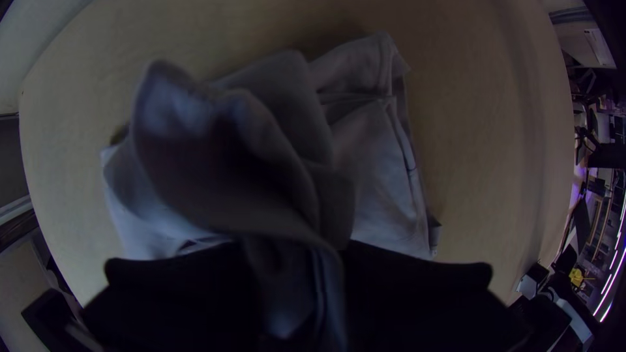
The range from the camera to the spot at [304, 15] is 16.4 cm.
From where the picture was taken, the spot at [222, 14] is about 15.7 cm away.
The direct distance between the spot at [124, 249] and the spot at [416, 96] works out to 33.6 cm.
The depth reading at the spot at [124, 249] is 17.9 cm.
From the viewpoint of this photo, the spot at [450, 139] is 19.7 cm away.
